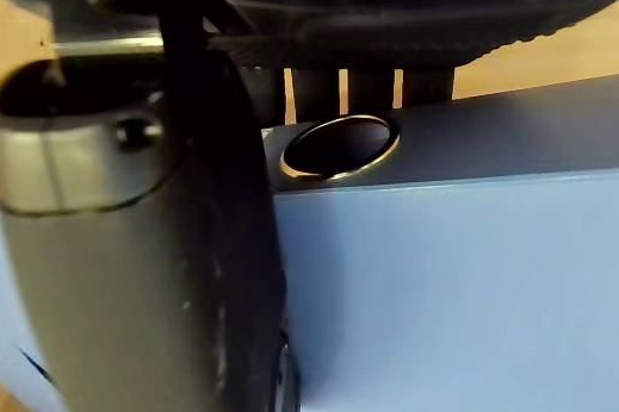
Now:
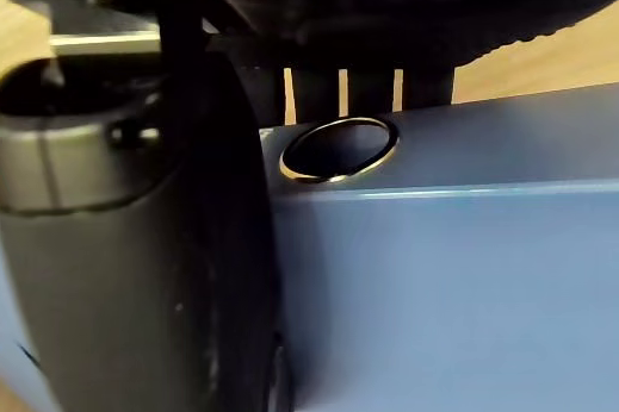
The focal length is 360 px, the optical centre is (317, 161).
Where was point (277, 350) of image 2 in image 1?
on the gripper
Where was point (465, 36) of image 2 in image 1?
on the gripper
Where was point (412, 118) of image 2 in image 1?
on the gripper
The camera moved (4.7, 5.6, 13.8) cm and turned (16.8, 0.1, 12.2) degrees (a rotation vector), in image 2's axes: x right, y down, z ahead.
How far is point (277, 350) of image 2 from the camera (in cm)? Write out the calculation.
Match in image 1: it moves with the camera, so can't triangulate
Depth by eye ≈ 7.4 cm
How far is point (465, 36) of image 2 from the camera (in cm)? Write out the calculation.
Match in image 1: it moves with the camera, so can't triangulate
Depth by eye ≈ 6.1 cm
